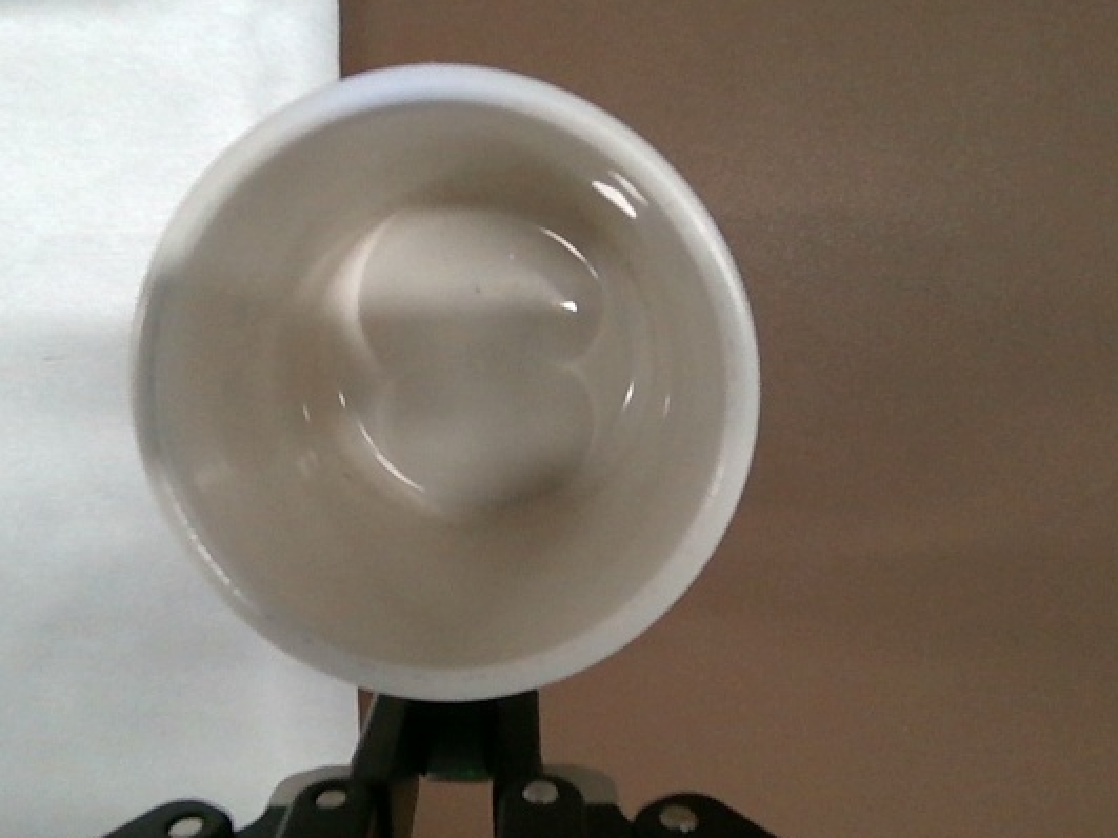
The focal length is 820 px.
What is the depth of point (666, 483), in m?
0.152
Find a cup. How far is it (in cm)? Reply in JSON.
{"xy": [447, 352], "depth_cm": 19.9}
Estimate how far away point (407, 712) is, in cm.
14.8
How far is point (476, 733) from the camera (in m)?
0.149
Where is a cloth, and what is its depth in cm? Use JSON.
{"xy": [45, 679], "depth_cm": 27.5}
